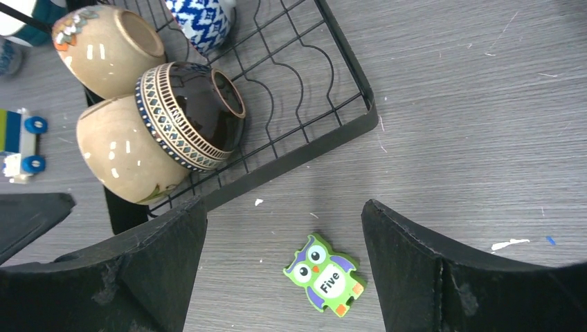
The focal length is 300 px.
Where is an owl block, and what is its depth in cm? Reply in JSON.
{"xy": [320, 270], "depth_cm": 27.9}
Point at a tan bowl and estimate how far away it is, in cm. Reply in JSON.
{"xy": [129, 162], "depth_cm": 26.2}
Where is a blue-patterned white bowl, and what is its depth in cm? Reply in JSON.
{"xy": [204, 19], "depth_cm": 28.8}
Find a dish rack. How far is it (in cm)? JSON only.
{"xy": [286, 58], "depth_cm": 31.8}
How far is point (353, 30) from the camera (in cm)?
31.6
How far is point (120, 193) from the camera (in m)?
0.272
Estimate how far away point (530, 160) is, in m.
0.247
